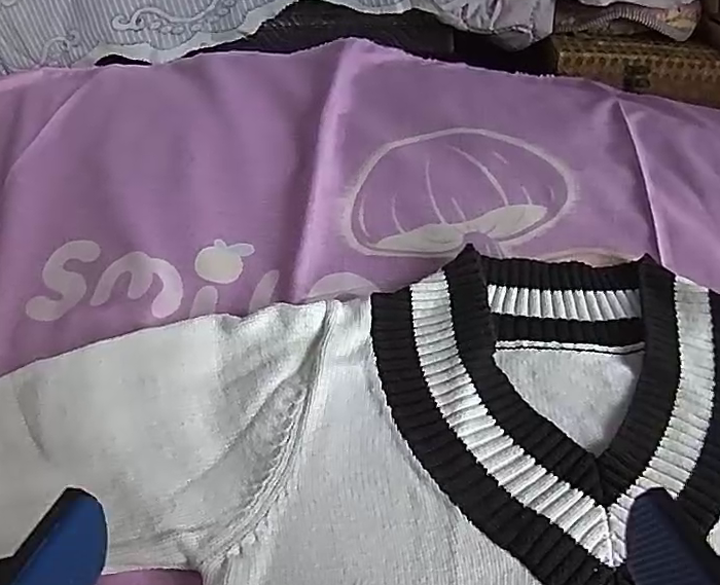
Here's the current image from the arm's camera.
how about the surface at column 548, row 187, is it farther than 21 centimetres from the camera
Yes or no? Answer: yes
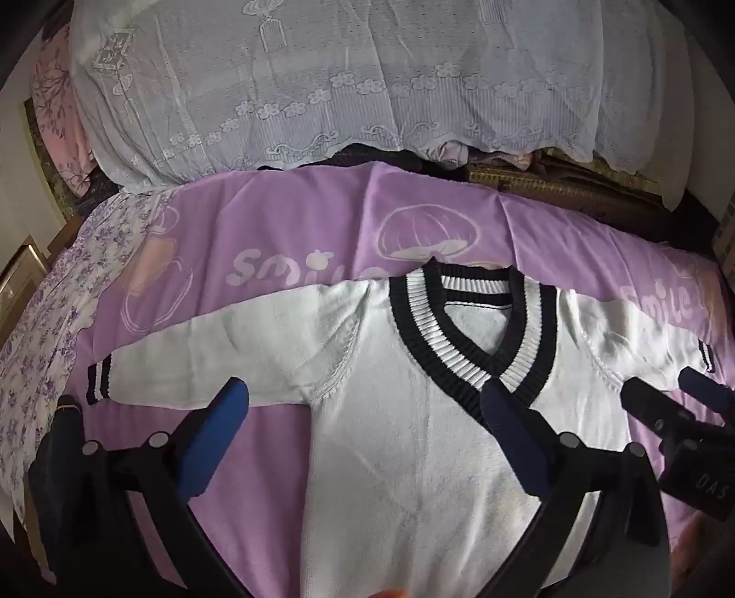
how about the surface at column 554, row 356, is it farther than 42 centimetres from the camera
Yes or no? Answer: no
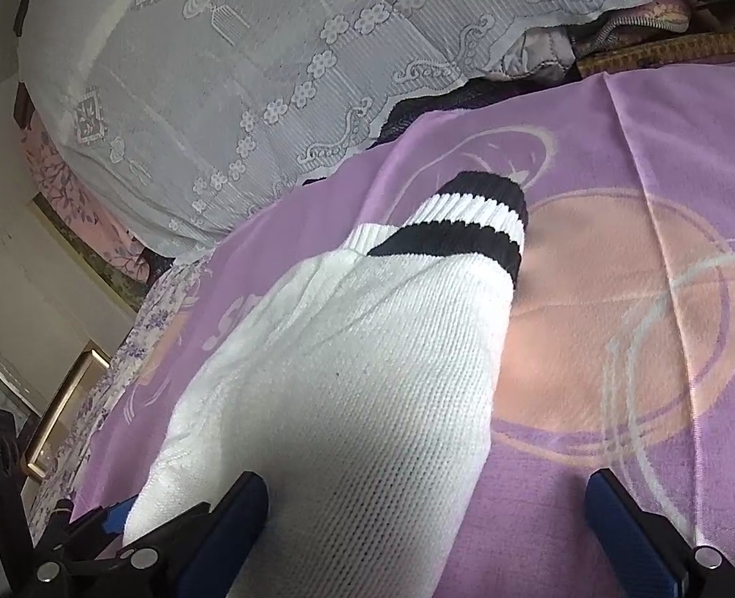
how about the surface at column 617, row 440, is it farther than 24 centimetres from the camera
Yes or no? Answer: no
